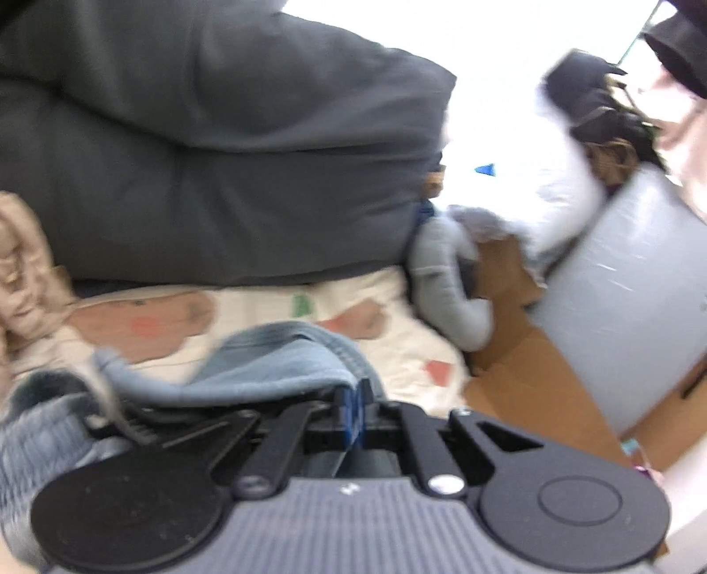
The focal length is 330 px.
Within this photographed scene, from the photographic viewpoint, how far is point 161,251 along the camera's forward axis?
0.368 m

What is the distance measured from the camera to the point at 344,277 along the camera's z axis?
599 mm

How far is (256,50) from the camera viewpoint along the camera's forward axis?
27.8 cm

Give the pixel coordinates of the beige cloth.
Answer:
(22, 265)

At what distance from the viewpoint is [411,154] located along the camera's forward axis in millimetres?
513

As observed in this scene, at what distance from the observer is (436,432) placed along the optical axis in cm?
8.6

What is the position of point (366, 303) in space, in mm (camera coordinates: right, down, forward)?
(29, -16, 598)

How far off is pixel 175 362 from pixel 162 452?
0.328m

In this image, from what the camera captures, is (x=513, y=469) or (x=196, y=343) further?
(x=196, y=343)

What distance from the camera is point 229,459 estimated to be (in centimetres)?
7.4

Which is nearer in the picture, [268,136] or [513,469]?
[513,469]

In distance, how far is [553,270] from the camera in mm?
714

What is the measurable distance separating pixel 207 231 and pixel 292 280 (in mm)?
185

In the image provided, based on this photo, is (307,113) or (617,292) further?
(617,292)

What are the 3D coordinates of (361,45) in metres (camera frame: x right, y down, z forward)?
(0.017, -0.419, 0.384)

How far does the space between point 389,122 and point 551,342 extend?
61.5 centimetres

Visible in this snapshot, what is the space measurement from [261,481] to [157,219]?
0.387 m

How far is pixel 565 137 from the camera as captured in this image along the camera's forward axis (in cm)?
58.9
